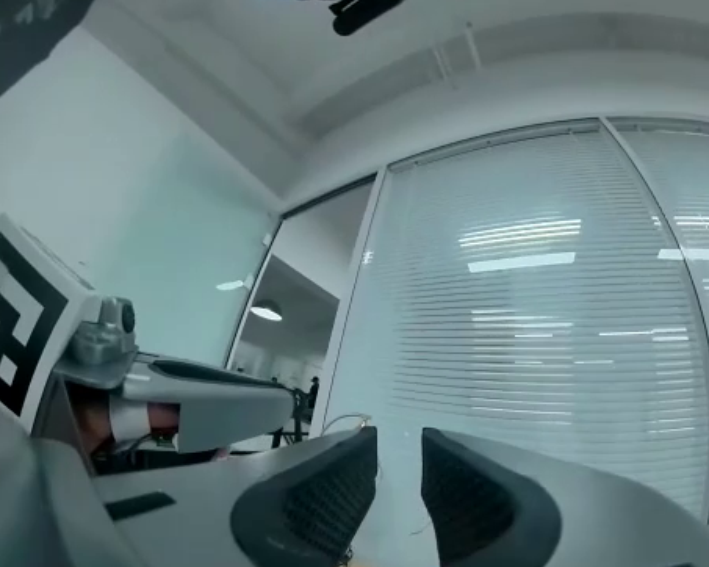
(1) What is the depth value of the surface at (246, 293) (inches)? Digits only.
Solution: 62.8
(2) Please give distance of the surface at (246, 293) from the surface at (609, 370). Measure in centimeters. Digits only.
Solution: 183.4
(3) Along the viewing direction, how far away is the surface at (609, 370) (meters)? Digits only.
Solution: 0.328
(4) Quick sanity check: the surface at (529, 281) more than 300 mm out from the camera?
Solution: yes
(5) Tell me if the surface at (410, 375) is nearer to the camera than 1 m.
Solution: yes
